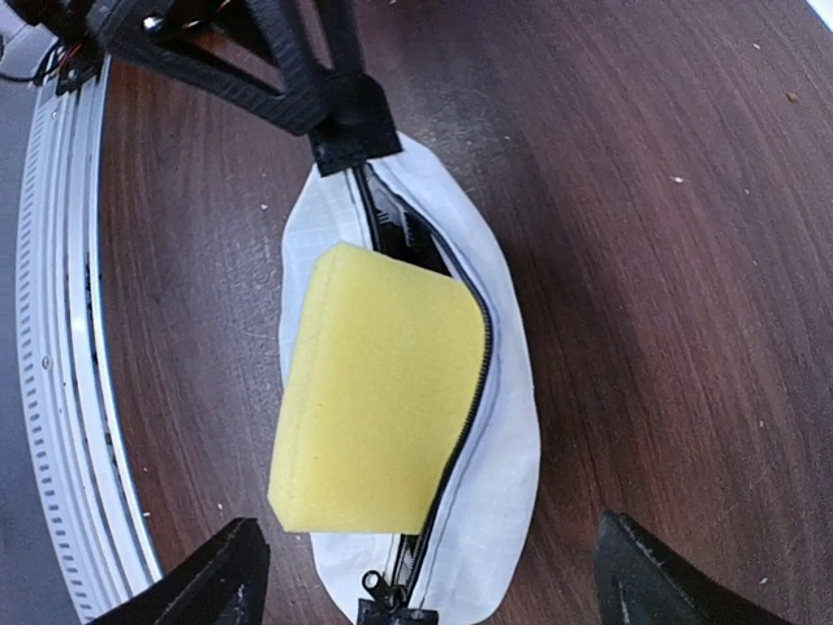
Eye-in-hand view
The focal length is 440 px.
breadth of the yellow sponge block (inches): 2.3
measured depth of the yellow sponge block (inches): 5.2
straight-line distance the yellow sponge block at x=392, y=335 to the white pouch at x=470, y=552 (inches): 3.0
